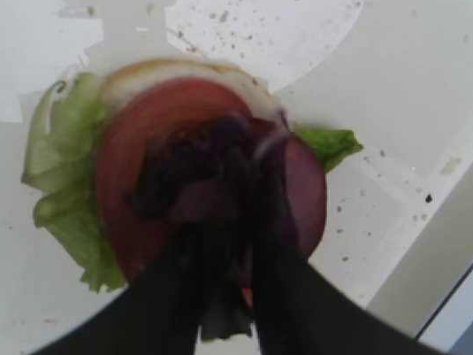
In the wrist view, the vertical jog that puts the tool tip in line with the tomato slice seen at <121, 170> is 2 cm up.
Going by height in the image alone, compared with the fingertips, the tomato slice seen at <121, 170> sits higher.
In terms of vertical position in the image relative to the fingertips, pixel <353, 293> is further down.
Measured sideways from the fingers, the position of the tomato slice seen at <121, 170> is 3 cm left.
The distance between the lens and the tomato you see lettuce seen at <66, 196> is 14 cm.
